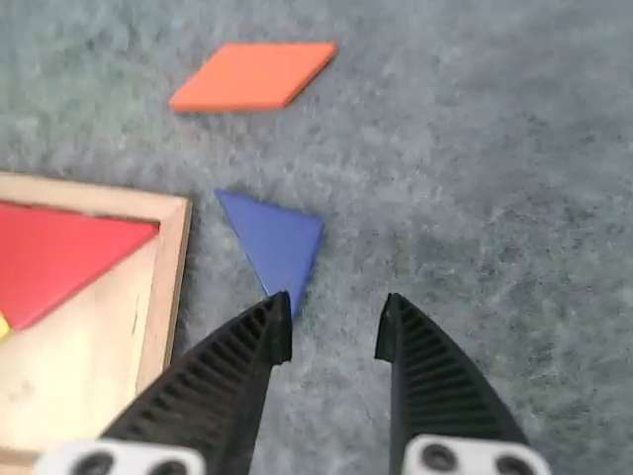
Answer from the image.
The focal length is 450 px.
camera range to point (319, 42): 20.7cm
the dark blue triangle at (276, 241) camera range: 18.9cm
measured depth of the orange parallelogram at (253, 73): 19.9cm
